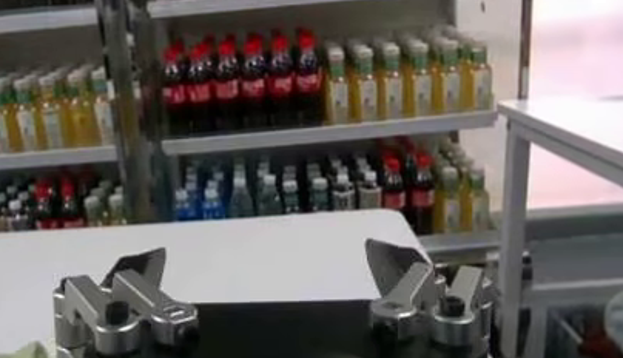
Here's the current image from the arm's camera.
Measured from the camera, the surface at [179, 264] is fifty-six centimetres away.
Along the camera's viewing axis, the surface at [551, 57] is one hundred seventy-seven centimetres out.
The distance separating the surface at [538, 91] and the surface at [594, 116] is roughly eighty-three centimetres.
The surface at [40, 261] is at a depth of fifty-seven centimetres.
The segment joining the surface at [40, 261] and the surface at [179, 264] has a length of seventeen centimetres.
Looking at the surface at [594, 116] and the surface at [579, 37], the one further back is the surface at [579, 37].
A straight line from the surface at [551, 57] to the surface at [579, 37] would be eleven centimetres long.
